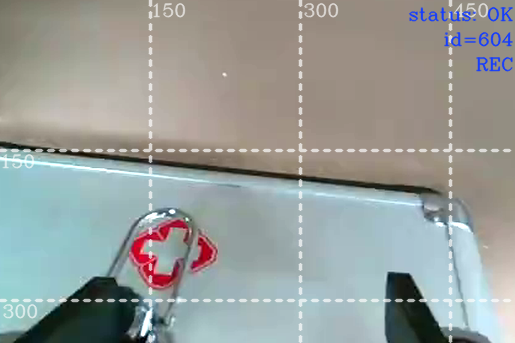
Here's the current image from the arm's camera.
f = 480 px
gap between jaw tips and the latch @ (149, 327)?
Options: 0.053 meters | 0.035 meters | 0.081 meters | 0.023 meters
0.035 meters
